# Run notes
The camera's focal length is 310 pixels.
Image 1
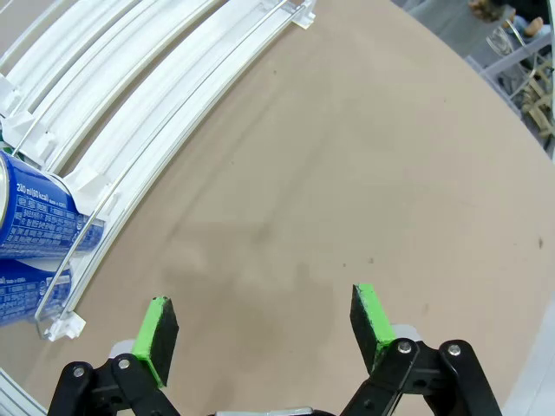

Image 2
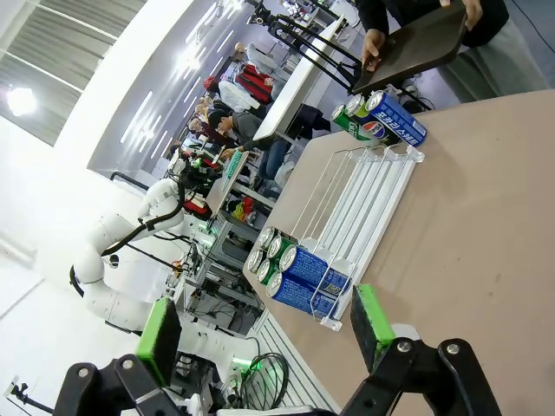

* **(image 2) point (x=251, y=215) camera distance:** 4.004 meters
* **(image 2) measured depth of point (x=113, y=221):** 1.002 meters
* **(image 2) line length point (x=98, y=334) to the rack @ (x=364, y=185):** 3.632 meters
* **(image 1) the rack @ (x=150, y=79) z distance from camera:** 0.245 meters
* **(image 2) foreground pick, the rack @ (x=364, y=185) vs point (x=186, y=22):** the rack @ (x=364, y=185)
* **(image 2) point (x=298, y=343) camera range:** 0.644 meters
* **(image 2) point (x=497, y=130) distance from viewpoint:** 0.415 meters
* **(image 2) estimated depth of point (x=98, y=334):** 3.098 meters
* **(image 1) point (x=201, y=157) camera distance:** 0.251 meters
